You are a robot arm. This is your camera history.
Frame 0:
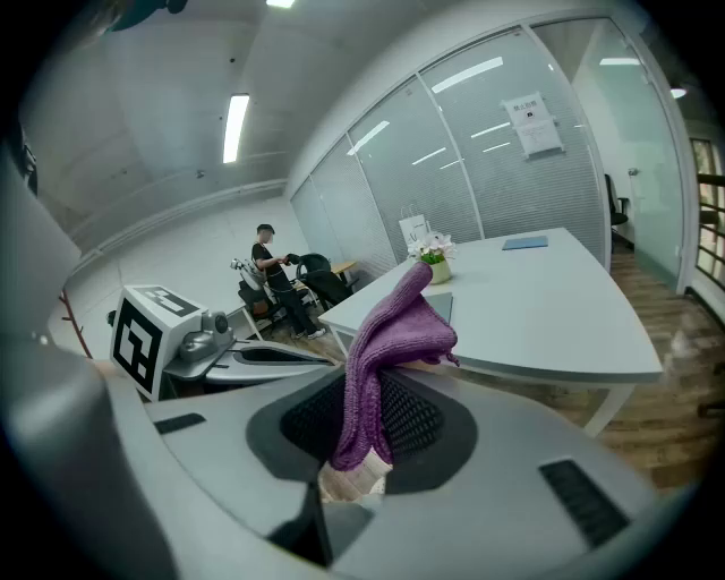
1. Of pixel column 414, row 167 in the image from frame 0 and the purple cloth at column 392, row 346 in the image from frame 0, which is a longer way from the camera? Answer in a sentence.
In terms of distance to the camera, between pixel column 414, row 167 in the image from frame 0 and the purple cloth at column 392, row 346 in the image from frame 0 the larger belongs to pixel column 414, row 167 in the image from frame 0.
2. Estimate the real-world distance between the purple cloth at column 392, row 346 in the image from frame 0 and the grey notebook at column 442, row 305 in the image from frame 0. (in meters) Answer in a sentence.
The actual distance between the purple cloth at column 392, row 346 in the image from frame 0 and the grey notebook at column 442, row 305 in the image from frame 0 is close to 0.4 metres.
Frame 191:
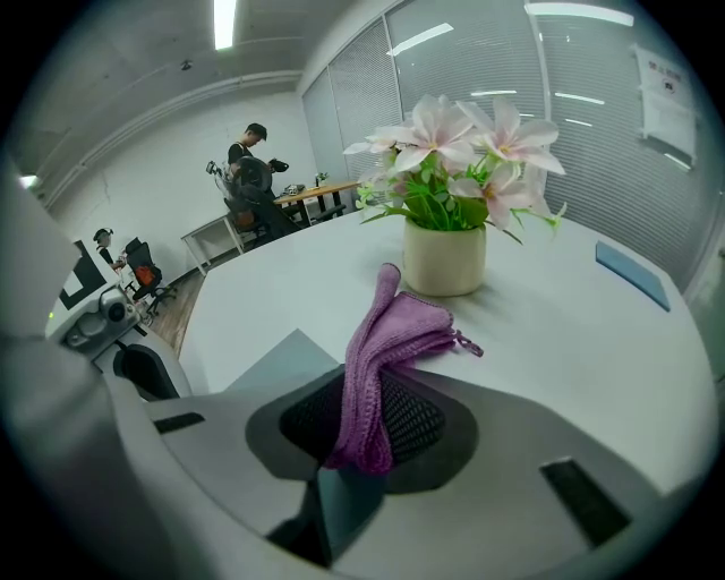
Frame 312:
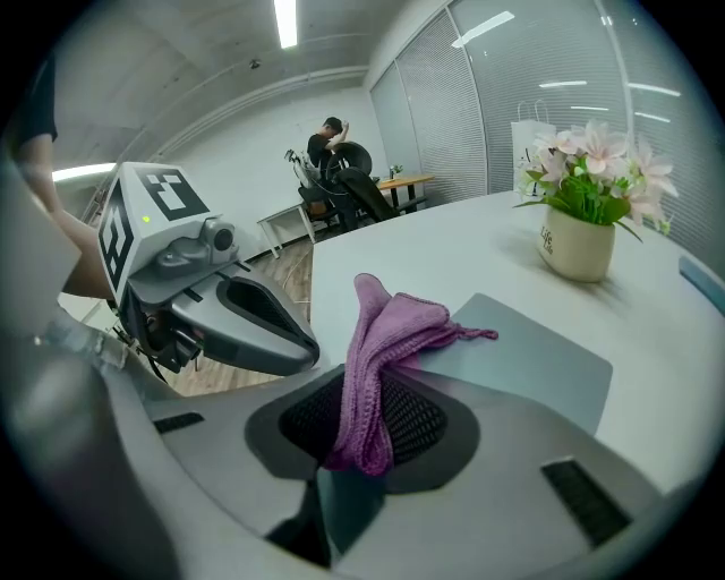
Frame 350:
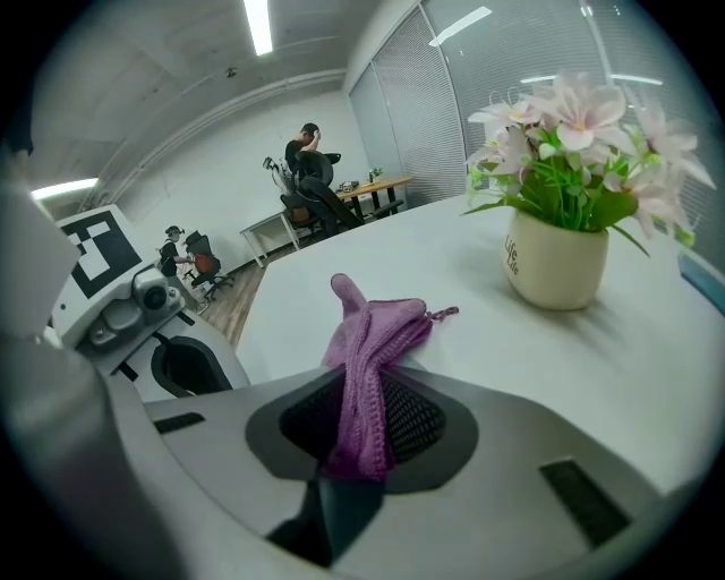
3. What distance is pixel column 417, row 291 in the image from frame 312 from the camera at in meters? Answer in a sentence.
The camera sees pixel column 417, row 291 in the image from frame 312 at a depth of 0.2 metres.
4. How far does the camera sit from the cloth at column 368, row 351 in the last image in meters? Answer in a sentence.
The camera depth at the cloth at column 368, row 351 in the last image is 0.1 metres.
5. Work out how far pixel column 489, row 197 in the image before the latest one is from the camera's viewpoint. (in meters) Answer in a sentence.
The camera's distance to pixel column 489, row 197 in the image before the latest one comes out to 0.5 metres.
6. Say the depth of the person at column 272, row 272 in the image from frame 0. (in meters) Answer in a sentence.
The person at column 272, row 272 in the image from frame 0 sits 2.1 metres from the camera.
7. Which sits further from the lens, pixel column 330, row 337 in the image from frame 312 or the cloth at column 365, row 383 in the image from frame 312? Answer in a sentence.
For the cloth at column 365, row 383 in the image from frame 312 versus pixel column 330, row 337 in the image from frame 312, the deeper object is pixel column 330, row 337 in the image from frame 312.
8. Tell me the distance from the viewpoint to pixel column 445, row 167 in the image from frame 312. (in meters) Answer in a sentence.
From the lens, pixel column 445, row 167 in the image from frame 312 is about 1.7 metres away.
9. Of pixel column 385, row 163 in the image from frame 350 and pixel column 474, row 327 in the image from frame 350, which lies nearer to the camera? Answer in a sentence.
Between pixel column 385, row 163 in the image from frame 350 and pixel column 474, row 327 in the image from frame 350, the lens is nearest to pixel column 474, row 327 in the image from frame 350.
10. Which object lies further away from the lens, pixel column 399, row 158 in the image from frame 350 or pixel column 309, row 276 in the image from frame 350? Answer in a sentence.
Comparing pixel column 399, row 158 in the image from frame 350 with pixel column 309, row 276 in the image from frame 350, the object at greater depth is pixel column 399, row 158 in the image from frame 350.
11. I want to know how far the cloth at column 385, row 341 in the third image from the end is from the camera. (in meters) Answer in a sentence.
The cloth at column 385, row 341 in the third image from the end appears at a camera distance of 0.1 metres.
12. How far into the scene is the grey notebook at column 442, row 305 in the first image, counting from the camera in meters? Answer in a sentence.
Relative to the camera, the grey notebook at column 442, row 305 in the first image sits at a depth of 0.5 metres.
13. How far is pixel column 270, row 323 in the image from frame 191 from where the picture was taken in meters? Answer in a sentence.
In camera coordinates, pixel column 270, row 323 in the image from frame 191 has a depth of 0.2 metres.
